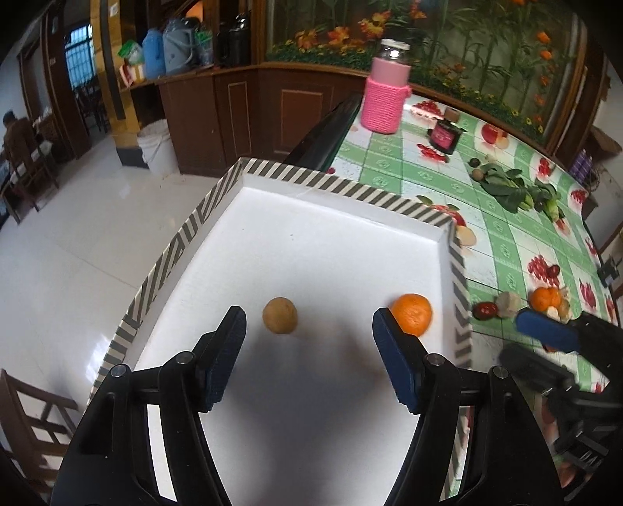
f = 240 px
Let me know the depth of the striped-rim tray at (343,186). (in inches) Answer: Approx. 8.7in
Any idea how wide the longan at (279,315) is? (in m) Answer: Approx. 0.023m
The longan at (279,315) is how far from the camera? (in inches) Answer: Approx. 5.9in
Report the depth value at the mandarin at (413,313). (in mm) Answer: Approx. 149mm
